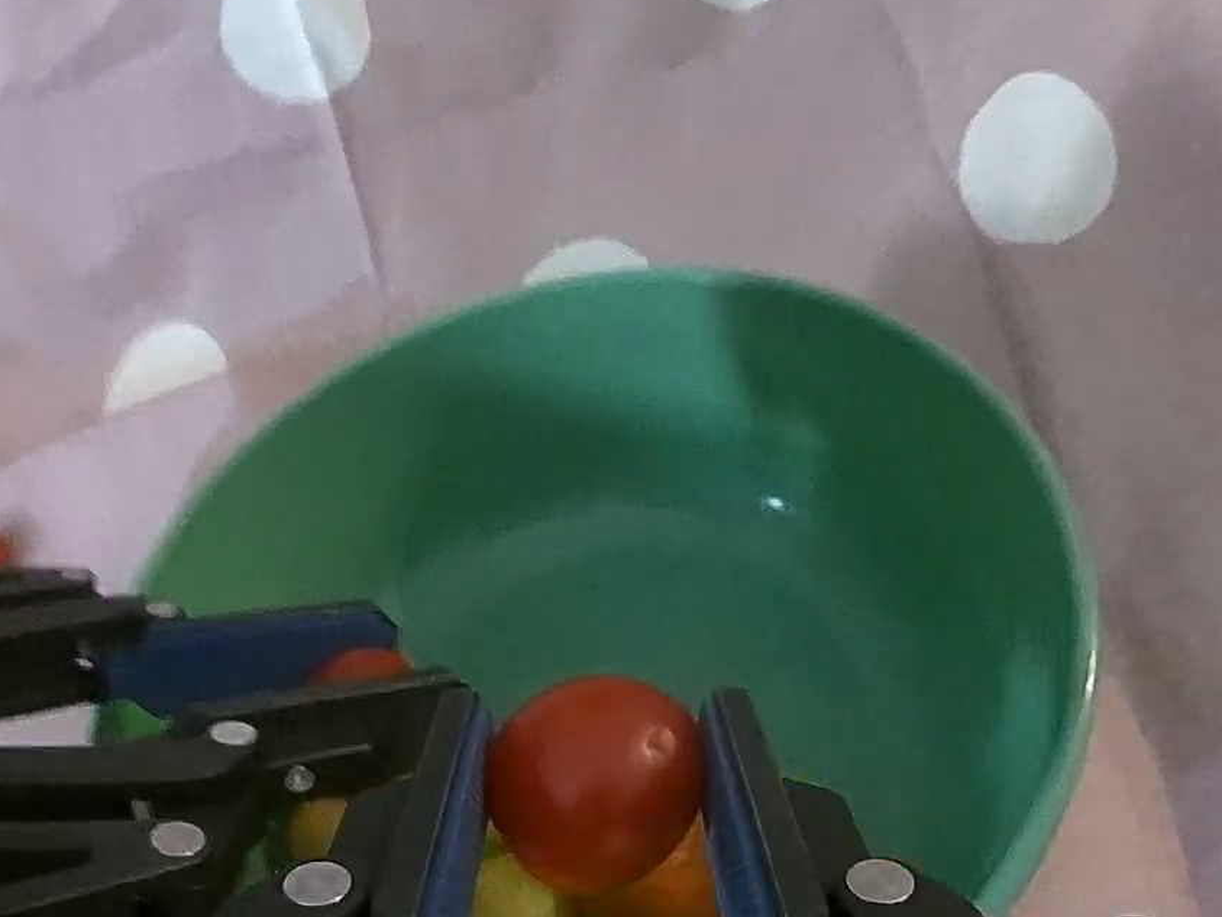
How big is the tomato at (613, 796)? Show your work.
Real span ≈ 2.7 cm
Edge pixels: (524, 707), (669, 853)
Span in pixels = √((669 − 524)² + (853 − 707)²) = 206 px
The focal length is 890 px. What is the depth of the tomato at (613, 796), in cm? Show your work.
Depth = focal length × real span ÷ span in pixels = 890 × 2.7 ÷ 206 = 11.7 cm
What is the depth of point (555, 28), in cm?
35.9
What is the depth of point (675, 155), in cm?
37.3
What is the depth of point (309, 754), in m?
0.129
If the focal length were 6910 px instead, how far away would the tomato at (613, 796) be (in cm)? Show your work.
Depth = focal length × real span ÷ span in pixels = 6910 × 2.7 ÷ 206 = 90.6 cm
